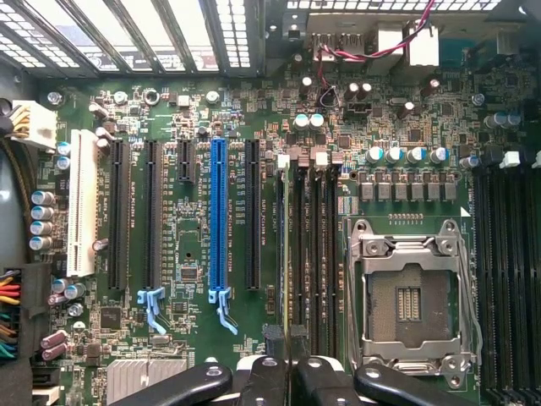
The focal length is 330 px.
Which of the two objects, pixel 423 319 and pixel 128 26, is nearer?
pixel 128 26

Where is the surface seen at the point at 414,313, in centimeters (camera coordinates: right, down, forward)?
(8.8, 6.5, 20.2)

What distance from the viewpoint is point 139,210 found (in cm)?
20.6

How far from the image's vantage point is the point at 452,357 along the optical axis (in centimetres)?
19.9

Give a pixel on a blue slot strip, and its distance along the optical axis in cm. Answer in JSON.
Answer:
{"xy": [218, 220], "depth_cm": 20.0}

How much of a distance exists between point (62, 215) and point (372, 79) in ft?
0.702

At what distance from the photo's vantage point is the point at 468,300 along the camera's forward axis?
7.98 inches

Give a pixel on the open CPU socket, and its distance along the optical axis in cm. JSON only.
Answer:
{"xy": [410, 296], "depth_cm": 20.3}

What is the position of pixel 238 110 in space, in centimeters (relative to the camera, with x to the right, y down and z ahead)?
(-2.0, -6.1, 21.1)

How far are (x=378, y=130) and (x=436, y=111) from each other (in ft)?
0.133

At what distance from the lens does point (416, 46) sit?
7.27 inches

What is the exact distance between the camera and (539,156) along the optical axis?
7.73 inches

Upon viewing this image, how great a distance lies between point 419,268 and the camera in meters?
0.203

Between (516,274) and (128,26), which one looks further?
(516,274)

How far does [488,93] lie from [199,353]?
0.247 meters

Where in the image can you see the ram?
(286, 255)

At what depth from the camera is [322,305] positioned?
0.202m

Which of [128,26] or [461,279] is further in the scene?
[461,279]

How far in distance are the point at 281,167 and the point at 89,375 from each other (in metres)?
0.171

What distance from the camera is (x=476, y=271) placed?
0.677ft
